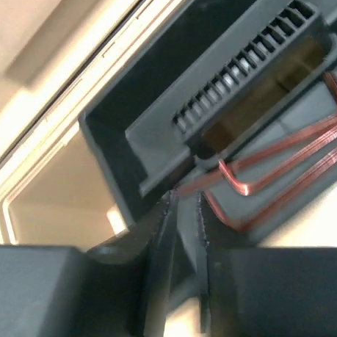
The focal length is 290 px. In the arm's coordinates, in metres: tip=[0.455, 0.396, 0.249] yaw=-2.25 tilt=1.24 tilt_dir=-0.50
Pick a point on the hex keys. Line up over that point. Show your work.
Hex keys: pixel (294, 142)
Where the gripper would land: (238, 217)
Error right in the picture ≈ 0.046 m
Error up in the picture ≈ 0.053 m
Picture right, in the arm's axes = (cos(yaw), sin(yaw)) = (cos(-2.25), sin(-2.25)) = (-0.628, -0.778)
Picture up, in the arm's axes = (-sin(yaw), cos(yaw)) = (0.778, -0.628)
Move = error right × picture right + error up × picture up = 0.046 × (-0.628, -0.778) + 0.053 × (0.778, -0.628) = (0.012, -0.069) m
Target = tip + move = (0.455, 0.396) + (0.012, -0.069) = (0.467, 0.327) m
Length of the move = √(0.012² + (-0.069)²) = 0.070 m
Lined up before moving (within 0.02 m)? 0.070 ≥ 0.02, so no
